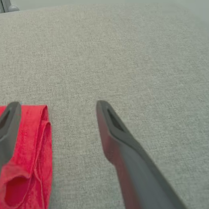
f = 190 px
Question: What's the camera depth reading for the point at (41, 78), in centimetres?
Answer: about 22.8 cm

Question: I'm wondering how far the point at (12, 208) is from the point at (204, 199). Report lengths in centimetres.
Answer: about 15.5 cm

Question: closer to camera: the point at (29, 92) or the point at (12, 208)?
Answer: the point at (12, 208)

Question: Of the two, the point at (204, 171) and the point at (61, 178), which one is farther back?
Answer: the point at (204, 171)

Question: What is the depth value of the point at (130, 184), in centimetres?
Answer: about 7.2 cm

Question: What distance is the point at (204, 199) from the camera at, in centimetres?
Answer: about 18.3 cm

